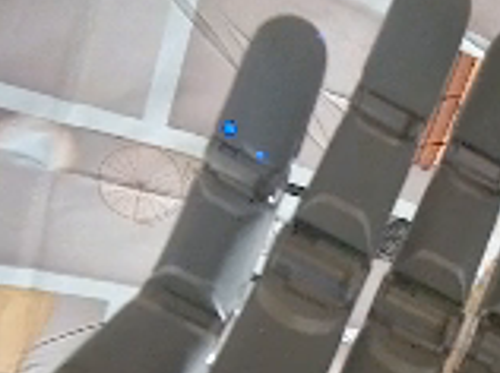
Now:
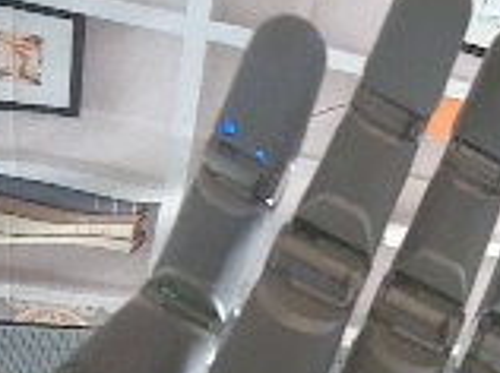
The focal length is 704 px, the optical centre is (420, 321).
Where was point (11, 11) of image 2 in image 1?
out of view
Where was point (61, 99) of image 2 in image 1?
out of view
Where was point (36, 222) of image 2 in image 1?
out of view
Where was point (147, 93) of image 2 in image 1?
out of view
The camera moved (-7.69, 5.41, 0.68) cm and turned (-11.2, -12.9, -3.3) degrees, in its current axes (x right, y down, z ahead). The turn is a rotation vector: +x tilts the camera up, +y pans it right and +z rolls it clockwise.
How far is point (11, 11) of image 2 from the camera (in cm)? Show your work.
In image 1: out of view, so can't triangulate
Depth: about 56.7 cm
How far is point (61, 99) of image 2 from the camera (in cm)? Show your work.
In image 1: out of view, so can't triangulate
Depth: about 62.0 cm
